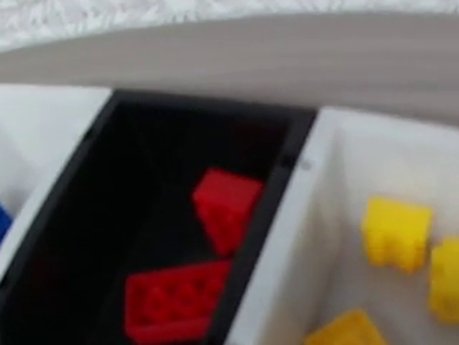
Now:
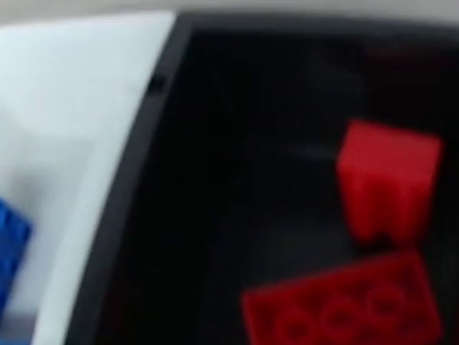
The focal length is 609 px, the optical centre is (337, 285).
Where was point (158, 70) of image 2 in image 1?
[93, 125]
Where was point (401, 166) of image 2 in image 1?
[232, 199]
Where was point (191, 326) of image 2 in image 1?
[99, 301]
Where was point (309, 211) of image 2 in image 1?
[194, 235]
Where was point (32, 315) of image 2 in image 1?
hidden
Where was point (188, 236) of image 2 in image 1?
[102, 236]
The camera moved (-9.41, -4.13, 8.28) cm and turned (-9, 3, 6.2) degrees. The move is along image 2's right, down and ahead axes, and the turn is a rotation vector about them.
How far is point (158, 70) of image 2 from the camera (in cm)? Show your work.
Same point in image 1: (93, 125)
Lens distortion: too large to triangulate
Depth by eye ≈ 18.3 cm
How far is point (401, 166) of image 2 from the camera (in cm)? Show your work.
Same point in image 1: (232, 199)
Lens distortion: small
With the camera's turn undone = (232, 199) rotated by (9, -3, -6.2) degrees = (180, 111)
Disparity in x = 180 - 401 = -221 px
Pixels from centre = 180 - 337 = -157 px
Depth = (focal length × move right - pixels from centre × move ahead) / disparity = (609 × (-9.41) - (-157) × 8.28) / (-221) = (-5730.69 - (-1299.96)) / (-221) = -4430.73 / (-221) = 20.0 cm
